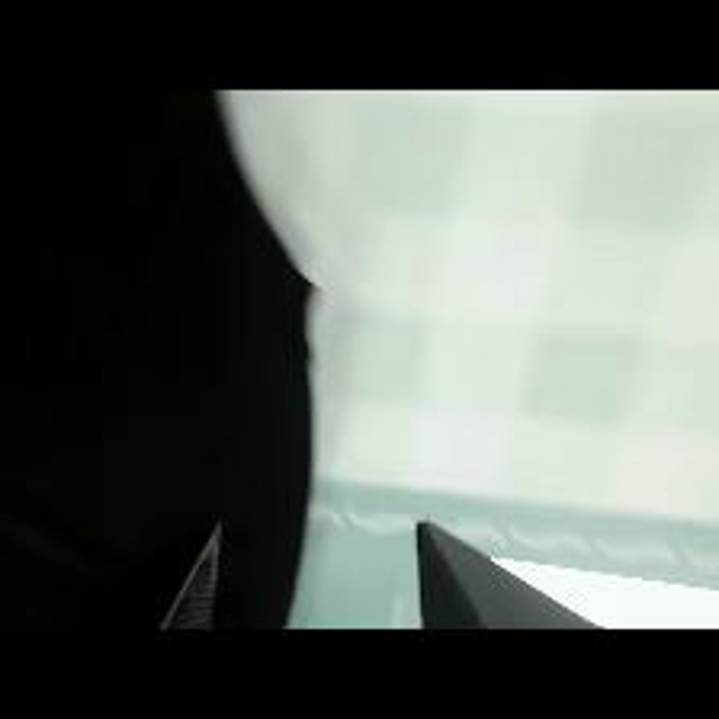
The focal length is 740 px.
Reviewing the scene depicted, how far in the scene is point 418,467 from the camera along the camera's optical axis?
12.53 inches

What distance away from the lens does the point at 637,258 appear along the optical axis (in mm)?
264

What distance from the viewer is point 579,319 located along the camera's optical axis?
0.911 feet

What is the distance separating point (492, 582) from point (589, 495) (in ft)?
0.581

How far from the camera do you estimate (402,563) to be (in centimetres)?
34.4

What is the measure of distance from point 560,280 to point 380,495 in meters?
0.120

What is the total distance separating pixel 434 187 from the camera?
0.264 metres

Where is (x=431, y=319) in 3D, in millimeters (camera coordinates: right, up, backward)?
(47, 31, -287)

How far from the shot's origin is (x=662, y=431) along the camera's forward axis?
293mm

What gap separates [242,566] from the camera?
35.9cm

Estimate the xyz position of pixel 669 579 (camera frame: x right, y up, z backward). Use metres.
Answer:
(0.156, -0.079, -0.323)

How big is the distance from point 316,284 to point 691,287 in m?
0.137

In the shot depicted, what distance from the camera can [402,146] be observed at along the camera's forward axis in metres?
0.260

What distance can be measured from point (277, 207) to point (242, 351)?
6.2 cm

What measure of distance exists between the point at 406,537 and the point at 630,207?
0.548 ft

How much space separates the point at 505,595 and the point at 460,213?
162 millimetres

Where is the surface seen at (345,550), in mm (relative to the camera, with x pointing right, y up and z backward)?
(16, -71, -345)

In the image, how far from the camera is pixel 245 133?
0.266 metres
